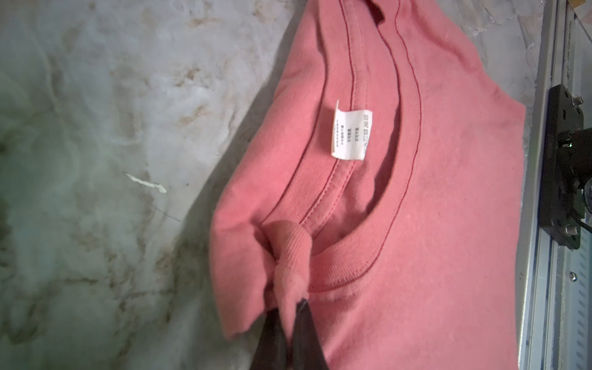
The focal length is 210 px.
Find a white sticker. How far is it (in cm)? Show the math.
Position in the image: (352, 124)
Opposite edges: (345, 159), (354, 110)
Span in the image = √((354 - 345)² + (159 - 110)²) = 50 px
Physical span ≈ 2.6 cm
Depth = focal length · physical span / span in the image = 210 · 2.6 / 50 = 10.9 cm
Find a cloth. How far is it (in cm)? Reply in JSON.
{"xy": [387, 236], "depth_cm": 11.3}
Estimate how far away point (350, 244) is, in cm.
10.4
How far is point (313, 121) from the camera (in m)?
0.112
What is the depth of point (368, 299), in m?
0.105
